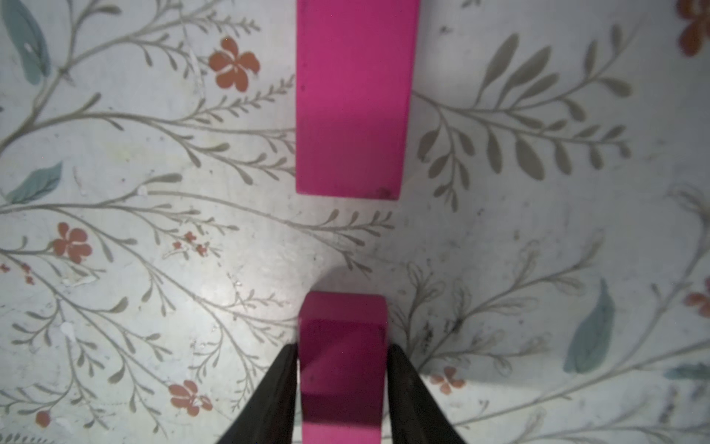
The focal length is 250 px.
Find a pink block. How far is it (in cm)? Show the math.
Location: (356, 42)
Opposite edges: (296, 98), (409, 99)
Size in the image = √((409 − 296)² + (99 − 98)²) = 113 px
True size ≈ 2.9 cm
Distance from the camera = focal length × true size / size in the image = 250 × 2.9 / 113 = 6.4 cm
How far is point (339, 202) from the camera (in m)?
0.084
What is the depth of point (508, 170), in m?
0.077
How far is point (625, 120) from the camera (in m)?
0.071
